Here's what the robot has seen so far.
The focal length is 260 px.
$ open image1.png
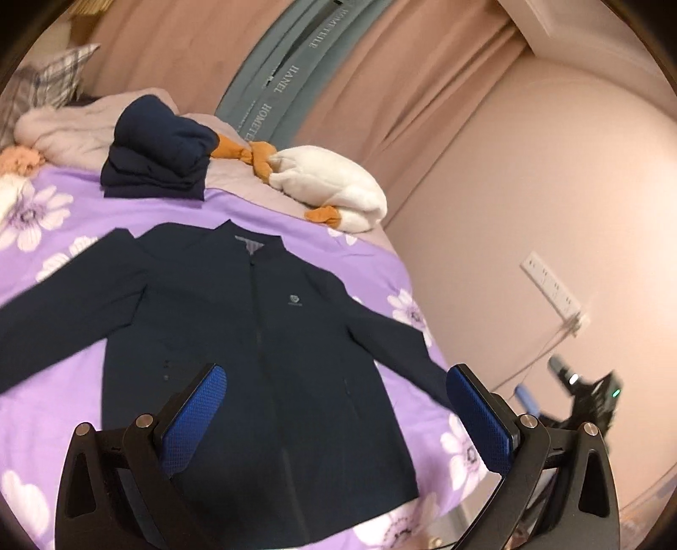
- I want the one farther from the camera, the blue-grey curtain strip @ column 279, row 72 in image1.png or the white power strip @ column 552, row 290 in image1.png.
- the blue-grey curtain strip
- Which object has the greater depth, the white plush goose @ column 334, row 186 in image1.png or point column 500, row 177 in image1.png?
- point column 500, row 177 in image1.png
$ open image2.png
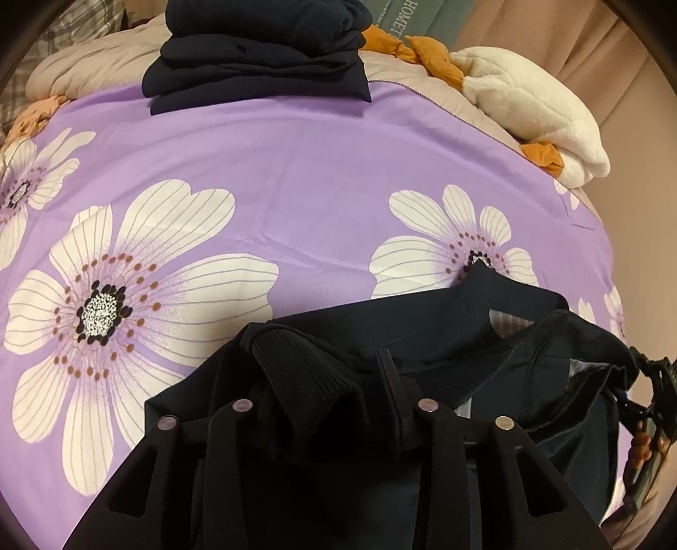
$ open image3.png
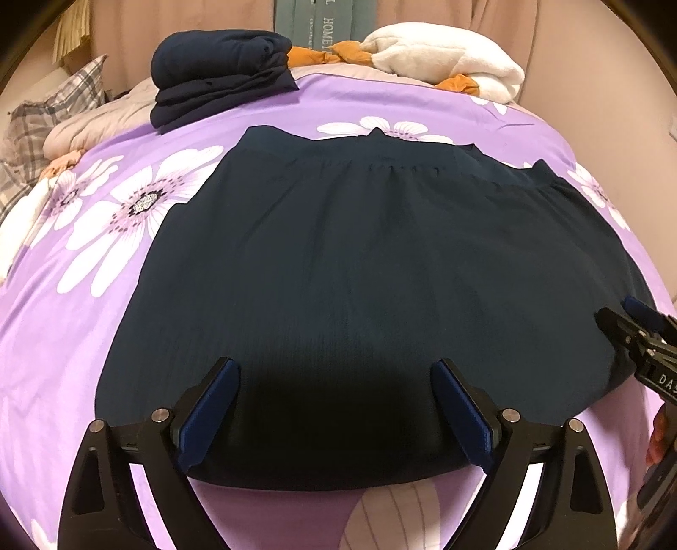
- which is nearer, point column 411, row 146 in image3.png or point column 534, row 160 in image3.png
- point column 411, row 146 in image3.png
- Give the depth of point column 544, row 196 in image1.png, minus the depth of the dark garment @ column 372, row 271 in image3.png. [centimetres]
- 73.8 centimeters
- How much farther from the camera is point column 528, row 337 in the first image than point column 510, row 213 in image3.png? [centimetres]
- 66.9 centimeters
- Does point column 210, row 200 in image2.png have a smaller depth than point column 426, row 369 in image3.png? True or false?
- false
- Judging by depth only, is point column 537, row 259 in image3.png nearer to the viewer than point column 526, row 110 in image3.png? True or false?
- true
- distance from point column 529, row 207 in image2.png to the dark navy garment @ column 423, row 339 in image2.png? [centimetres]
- approx. 40.2 centimeters
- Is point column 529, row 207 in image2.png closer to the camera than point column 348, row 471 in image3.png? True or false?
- false
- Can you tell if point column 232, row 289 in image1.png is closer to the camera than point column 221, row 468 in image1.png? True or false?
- false
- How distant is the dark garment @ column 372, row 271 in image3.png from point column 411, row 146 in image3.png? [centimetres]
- approx. 20.3 centimeters
